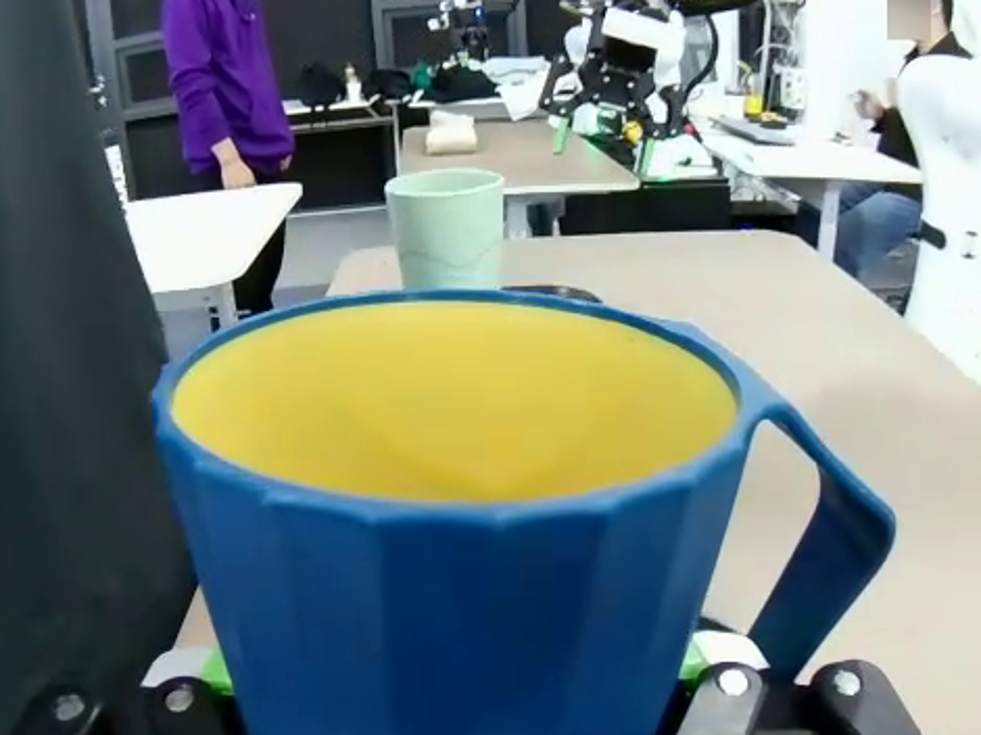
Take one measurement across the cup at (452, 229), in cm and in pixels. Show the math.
Real size ≈ 7.9 cm
Opposite edges: (393, 229), (504, 229)
Apparent size = 504 − 393 = 111 px
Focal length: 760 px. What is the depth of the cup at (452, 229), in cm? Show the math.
Depth = focal length × real size ÷ apparent size = 760 × 7.9 ÷ 111 = 54.1 cm
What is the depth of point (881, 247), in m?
2.164
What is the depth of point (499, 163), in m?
1.996
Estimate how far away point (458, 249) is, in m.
0.526
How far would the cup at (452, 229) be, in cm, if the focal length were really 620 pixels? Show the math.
Depth = focal length × real size ÷ apparent size = 620 × 7.9 ÷ 111 = 44.1 cm
